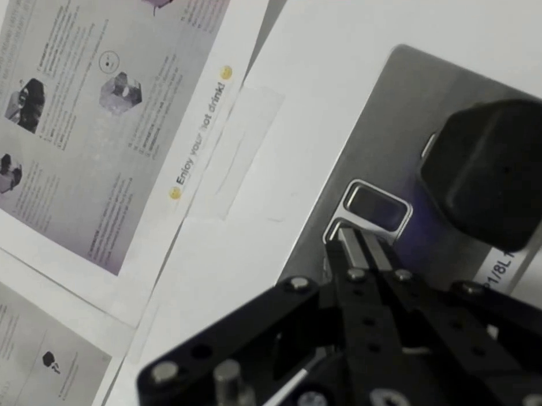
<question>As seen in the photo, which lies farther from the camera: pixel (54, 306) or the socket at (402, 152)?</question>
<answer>Pixel (54, 306).</answer>
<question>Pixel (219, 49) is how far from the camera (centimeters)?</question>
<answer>18.6 centimeters.</answer>
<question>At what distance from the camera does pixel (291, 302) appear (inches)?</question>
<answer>4.3 inches.</answer>
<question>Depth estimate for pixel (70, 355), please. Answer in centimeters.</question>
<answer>22.1 centimeters.</answer>
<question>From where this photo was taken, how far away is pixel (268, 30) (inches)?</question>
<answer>7.1 inches.</answer>
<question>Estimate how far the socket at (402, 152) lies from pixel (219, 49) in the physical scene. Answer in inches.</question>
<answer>3.8 inches.</answer>
